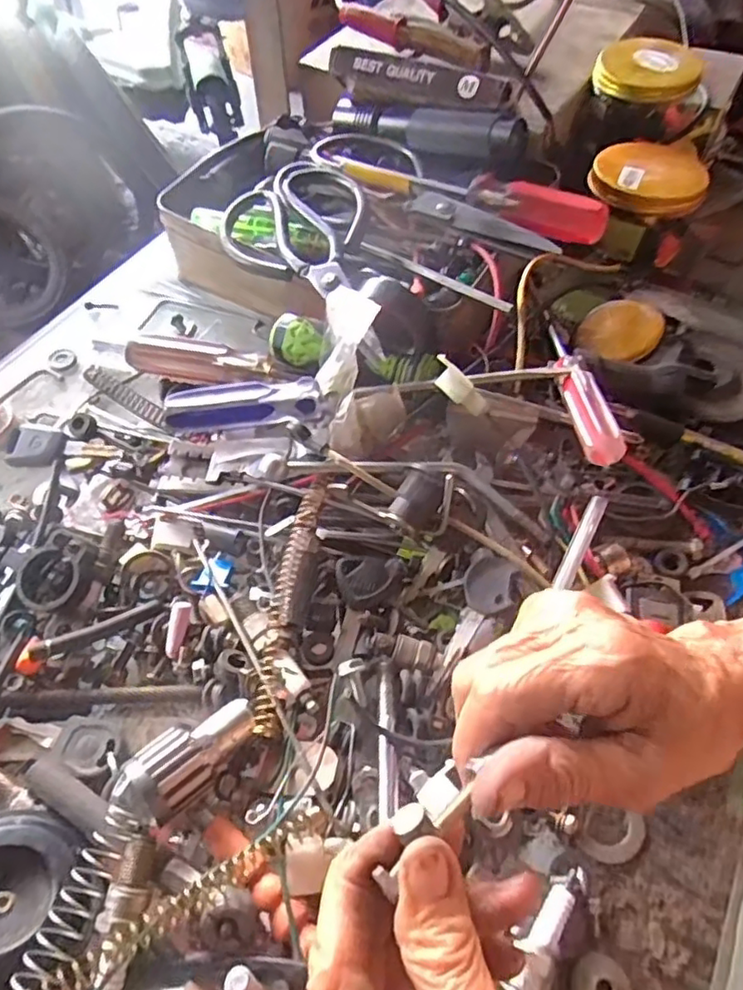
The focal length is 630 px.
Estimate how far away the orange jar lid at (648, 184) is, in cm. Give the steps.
Opposite edges: (586, 180), (710, 180)
Actual size ≈ 9.2 cm
Size in the image = 710 - 586 = 124 px
Distance from the camera = focal length * actual size / size in the image = 630 * 9.2 / 124 = 46.7 cm
